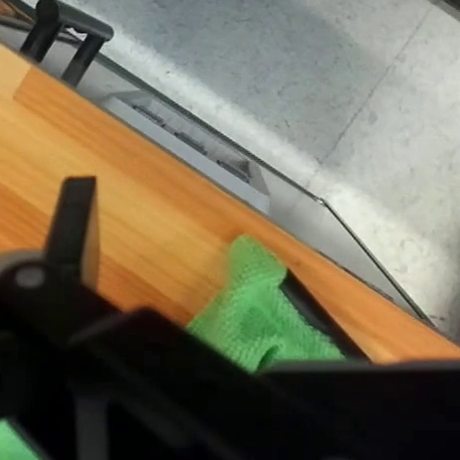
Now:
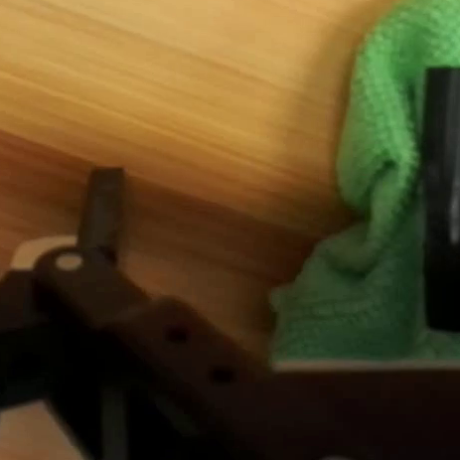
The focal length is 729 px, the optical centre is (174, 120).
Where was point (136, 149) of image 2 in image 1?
out of view
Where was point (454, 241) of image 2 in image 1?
moved
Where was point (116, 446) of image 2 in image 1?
on the gripper
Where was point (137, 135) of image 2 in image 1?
out of view
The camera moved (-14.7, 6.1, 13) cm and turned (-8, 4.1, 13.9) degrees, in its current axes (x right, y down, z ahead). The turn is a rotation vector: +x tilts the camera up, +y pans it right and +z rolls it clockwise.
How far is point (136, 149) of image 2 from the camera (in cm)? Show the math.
Match in image 1: out of view, so can't triangulate
Depth ≈ 16.7 cm
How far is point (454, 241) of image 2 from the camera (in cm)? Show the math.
Match in image 1: it moved, so can't triangulate
Depth ≈ 14.7 cm
